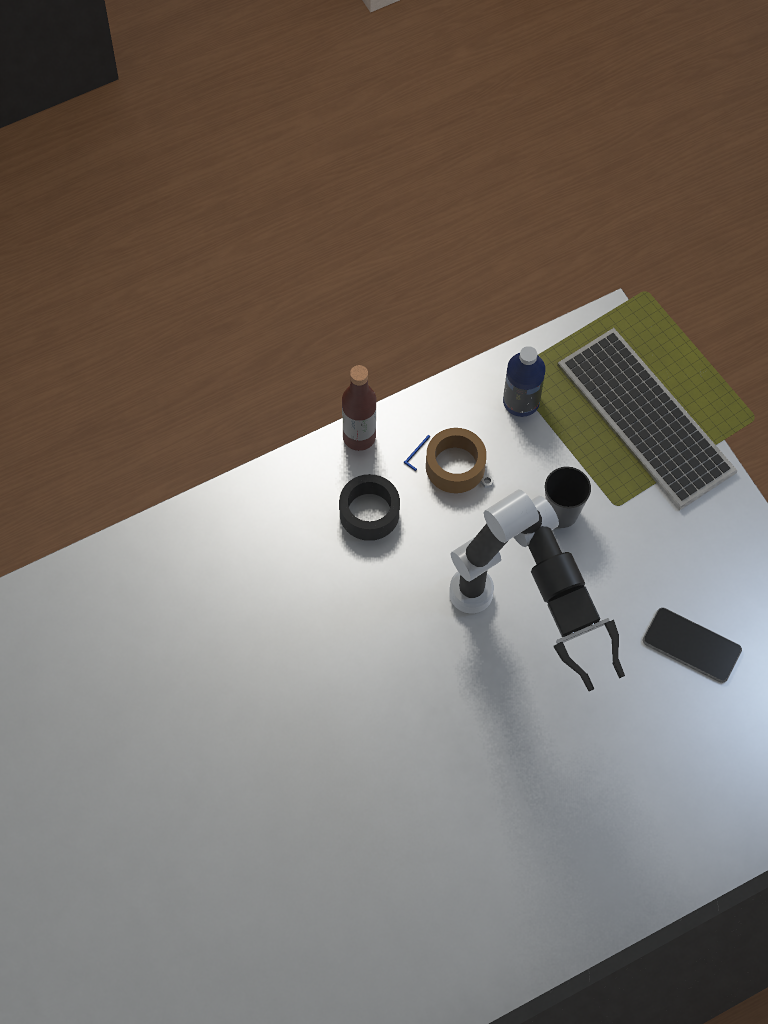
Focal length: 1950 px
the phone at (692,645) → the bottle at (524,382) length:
0.54 meters
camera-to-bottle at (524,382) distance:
3.42 meters
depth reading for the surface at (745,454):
4.47 meters
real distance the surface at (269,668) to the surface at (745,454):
1.59 meters
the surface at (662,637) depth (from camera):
3.34 meters
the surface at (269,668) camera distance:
3.32 meters
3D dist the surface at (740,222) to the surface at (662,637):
1.72 meters
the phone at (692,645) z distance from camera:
3.33 meters
